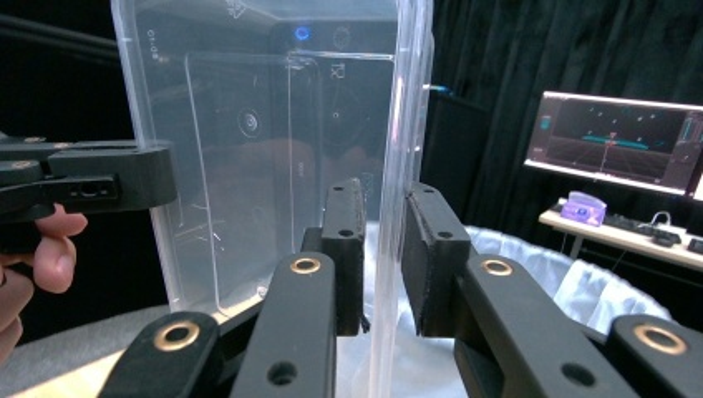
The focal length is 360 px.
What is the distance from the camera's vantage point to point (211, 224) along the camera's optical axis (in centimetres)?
18.3

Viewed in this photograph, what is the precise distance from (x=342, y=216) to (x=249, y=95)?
0.129 m

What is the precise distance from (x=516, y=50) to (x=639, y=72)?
0.569 metres

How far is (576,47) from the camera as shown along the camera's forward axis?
1.729 m

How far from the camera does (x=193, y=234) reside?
17.7 cm

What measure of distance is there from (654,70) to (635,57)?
0.096 m

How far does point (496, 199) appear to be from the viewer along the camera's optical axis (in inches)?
79.51

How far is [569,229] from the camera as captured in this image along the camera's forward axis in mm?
1378

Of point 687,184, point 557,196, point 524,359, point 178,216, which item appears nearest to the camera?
point 524,359

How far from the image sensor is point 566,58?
1.762 m

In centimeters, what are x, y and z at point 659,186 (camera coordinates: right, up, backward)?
(121.1, 4.7, -140.5)

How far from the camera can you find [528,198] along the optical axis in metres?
1.901

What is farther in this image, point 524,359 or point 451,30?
point 451,30

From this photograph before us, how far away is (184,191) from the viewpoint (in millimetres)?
173

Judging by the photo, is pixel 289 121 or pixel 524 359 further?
pixel 289 121

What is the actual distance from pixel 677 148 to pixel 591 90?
1.543 ft

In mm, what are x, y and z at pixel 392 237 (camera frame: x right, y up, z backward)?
(11, -11, -100)

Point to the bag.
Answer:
(531, 274)
